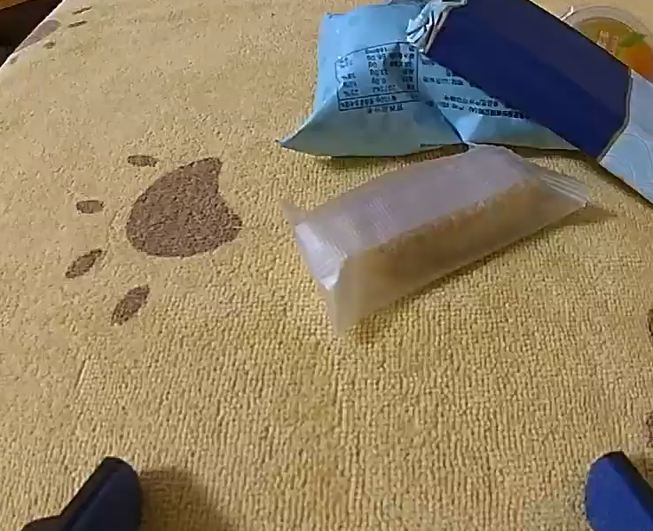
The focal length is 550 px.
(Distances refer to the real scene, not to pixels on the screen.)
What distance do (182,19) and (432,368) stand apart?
242 mm

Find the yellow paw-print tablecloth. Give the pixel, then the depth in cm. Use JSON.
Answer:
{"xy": [368, 431], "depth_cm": 11.8}

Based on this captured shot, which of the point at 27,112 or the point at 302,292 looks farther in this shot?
the point at 27,112

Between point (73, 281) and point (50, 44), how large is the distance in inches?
8.19

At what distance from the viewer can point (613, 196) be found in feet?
0.53

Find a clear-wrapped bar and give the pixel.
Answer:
[430, 231]

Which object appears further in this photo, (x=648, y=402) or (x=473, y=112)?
(x=473, y=112)

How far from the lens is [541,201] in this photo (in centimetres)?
14.5

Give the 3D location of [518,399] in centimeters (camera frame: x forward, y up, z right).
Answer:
(12.0, -3.1, 4.5)

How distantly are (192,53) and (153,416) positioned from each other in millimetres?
184

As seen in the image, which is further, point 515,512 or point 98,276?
point 98,276

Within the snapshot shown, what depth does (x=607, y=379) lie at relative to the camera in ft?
0.40

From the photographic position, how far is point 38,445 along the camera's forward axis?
11.9 centimetres

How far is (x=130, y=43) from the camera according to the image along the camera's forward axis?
0.859ft

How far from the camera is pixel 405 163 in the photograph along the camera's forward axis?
17.6 cm

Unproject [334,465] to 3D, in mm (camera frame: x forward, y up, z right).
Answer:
(113, -43, 1)

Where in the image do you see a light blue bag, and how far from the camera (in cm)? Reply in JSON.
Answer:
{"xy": [368, 84], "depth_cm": 15.7}

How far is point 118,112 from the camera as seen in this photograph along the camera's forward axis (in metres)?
0.21

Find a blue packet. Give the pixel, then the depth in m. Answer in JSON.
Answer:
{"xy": [554, 93], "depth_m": 0.144}

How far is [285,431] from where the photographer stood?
0.392ft

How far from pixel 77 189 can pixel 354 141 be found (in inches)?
3.97
